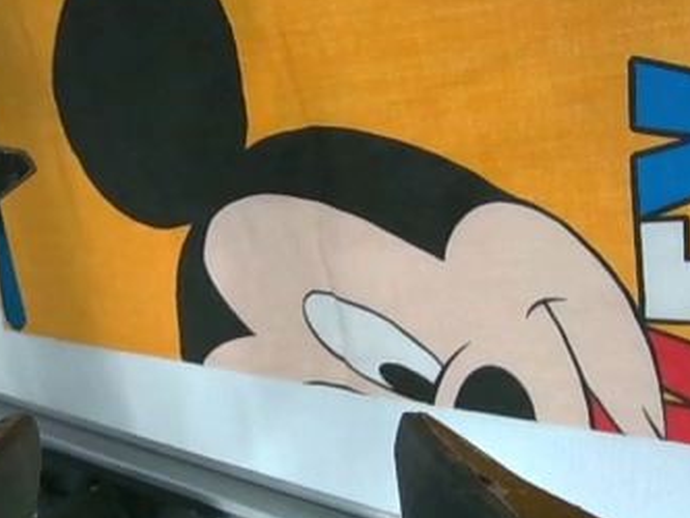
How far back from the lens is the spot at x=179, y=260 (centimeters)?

44.6 cm

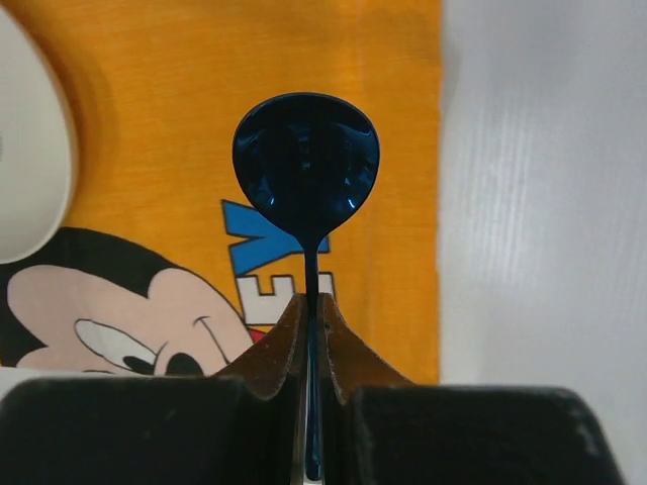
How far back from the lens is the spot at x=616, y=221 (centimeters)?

23.2 cm

